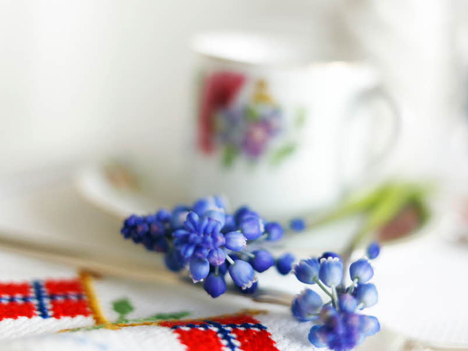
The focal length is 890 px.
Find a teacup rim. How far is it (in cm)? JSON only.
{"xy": [269, 42], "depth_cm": 37.8}
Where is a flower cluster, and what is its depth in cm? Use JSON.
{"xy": [208, 242], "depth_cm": 24.6}
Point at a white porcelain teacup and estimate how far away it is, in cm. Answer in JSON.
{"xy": [284, 125], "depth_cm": 32.4}
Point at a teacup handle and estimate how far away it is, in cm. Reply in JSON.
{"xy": [385, 146], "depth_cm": 33.7}
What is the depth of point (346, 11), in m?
0.366
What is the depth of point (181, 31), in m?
0.481
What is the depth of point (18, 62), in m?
0.465
